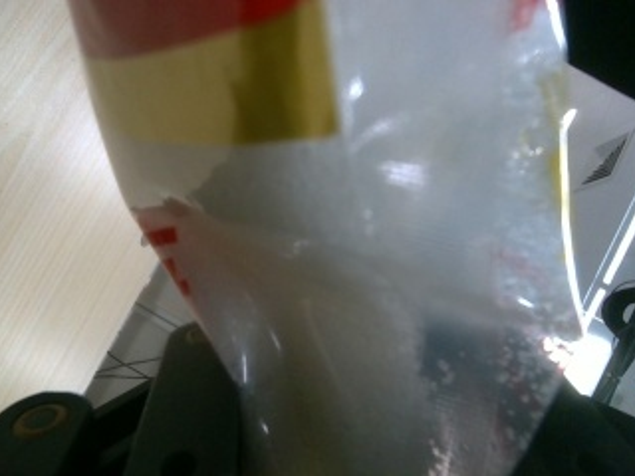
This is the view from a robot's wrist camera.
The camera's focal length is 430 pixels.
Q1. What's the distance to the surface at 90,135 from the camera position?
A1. About 27.6cm.

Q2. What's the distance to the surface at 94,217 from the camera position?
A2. About 33.6cm.

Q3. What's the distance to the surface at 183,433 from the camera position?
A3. About 5.4cm.

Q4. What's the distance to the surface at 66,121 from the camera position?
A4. About 24.7cm.

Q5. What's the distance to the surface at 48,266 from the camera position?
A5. About 30.8cm.

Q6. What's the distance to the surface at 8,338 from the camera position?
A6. About 30.5cm.

